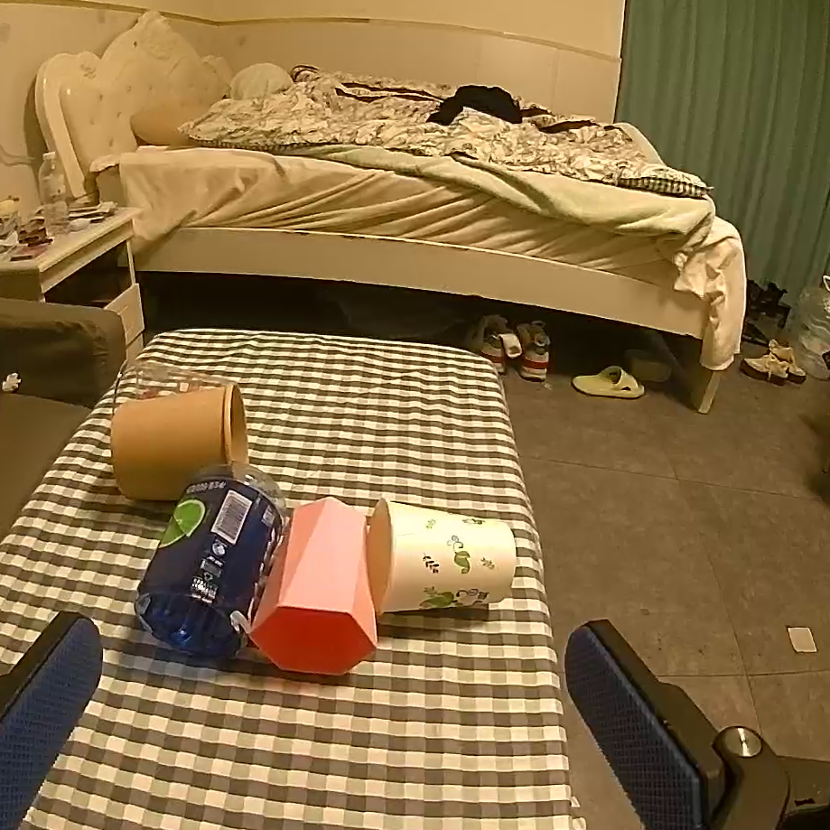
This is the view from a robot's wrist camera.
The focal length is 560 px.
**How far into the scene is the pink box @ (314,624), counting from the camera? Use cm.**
The camera is 28.1 centimeters from the pink box @ (314,624).

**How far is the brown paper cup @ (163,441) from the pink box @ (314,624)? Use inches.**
I get 6.6 inches.

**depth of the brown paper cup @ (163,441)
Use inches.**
I'd estimate 14.4 inches.

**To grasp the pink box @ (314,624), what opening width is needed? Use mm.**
Approximately 55 millimeters.

